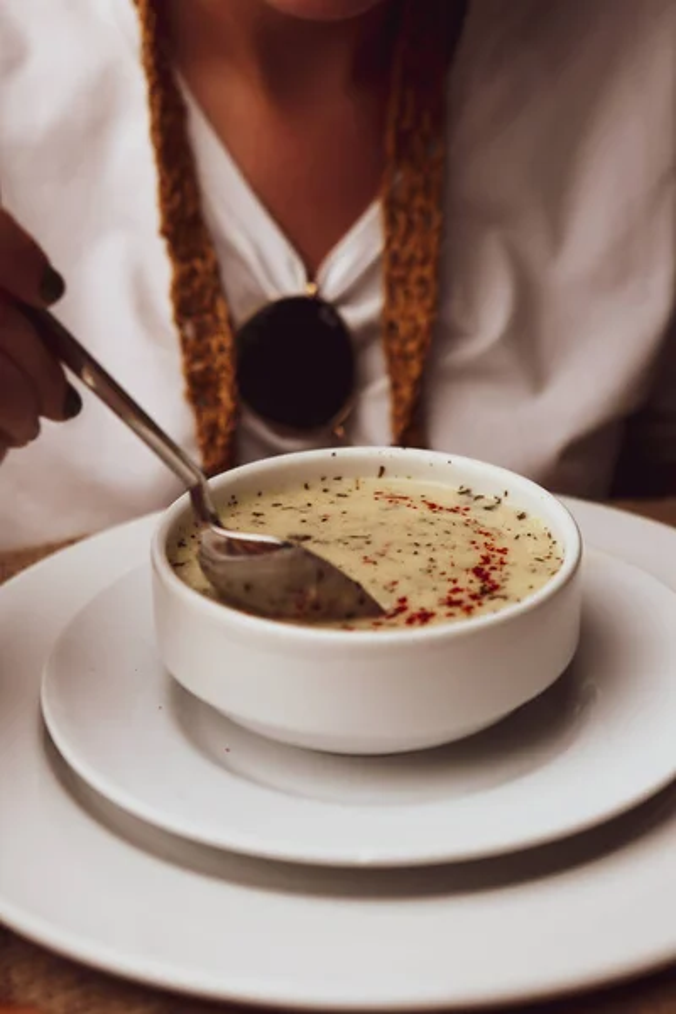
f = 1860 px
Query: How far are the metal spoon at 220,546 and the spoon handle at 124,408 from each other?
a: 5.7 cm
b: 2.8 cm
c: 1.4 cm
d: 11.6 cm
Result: a
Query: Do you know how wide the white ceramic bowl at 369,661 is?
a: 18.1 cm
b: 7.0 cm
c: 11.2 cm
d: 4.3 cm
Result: c
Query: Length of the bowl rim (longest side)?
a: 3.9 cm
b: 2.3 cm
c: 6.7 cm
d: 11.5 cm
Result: d
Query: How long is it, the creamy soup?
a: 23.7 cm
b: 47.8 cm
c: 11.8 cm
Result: c
